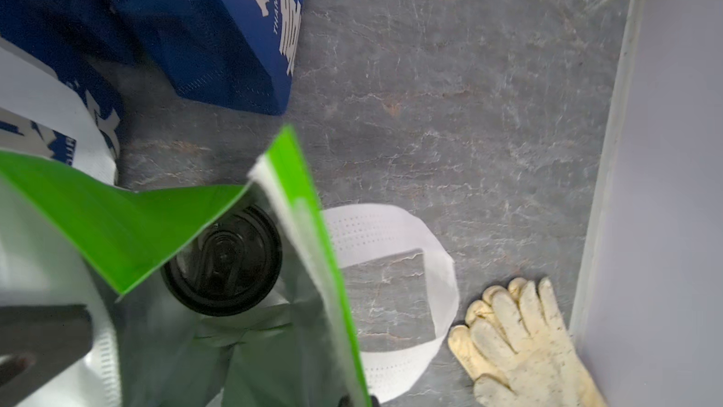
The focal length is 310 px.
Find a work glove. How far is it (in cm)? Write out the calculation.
Pixel: (511, 347)
Edge pixels: (476, 399), (576, 354)
Size in the image = √((576 − 476)² + (399 − 354)²) = 110 px
Real size ≈ 15.1 cm
Distance = focal length × real size / size in the image = 310 × 15.1 / 110 = 42.6 cm
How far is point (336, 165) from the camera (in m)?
0.376
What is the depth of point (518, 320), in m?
0.400
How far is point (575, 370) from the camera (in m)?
0.424
